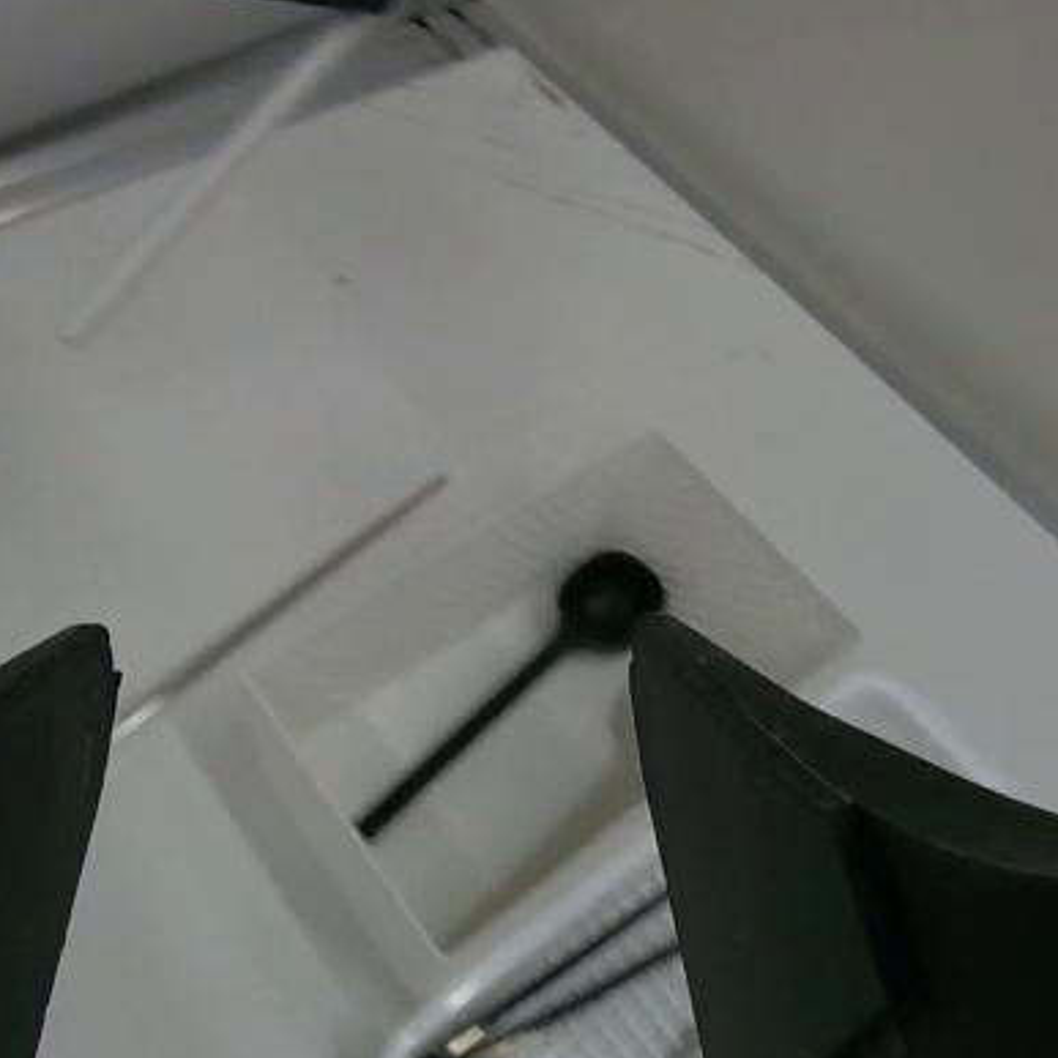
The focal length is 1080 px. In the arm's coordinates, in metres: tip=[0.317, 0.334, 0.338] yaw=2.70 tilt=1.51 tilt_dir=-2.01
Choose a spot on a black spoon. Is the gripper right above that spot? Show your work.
Black spoon: pixel (608, 591)
Where the gripper would land: (329, 1054)
Gap right in the picture ≈ 0.114 m
Gap up in the picture ≈ 0.181 m
Picture right, in the arm's axes = (cos(yaw), sin(yaw)) = (cos(2.70), sin(2.70)) = (-0.904, 0.427)
Picture up, in the arm's axes = (-sin(yaw), cos(yaw)) = (-0.427, -0.904)
Move = gap right × picture right + gap up × picture up = 0.114 × (-0.904, 0.427) + 0.181 × (-0.427, -0.904) = (-0.180, -0.115) m
Goal = tip + move = (0.317, 0.334) + (-0.180, -0.115) = (0.137, 0.219) m
Length of the move = √((-0.180)² + (-0.115)²) = 0.214 m
Lined up (within 0.02 m)? 0.214 ≥ 0.02, so no
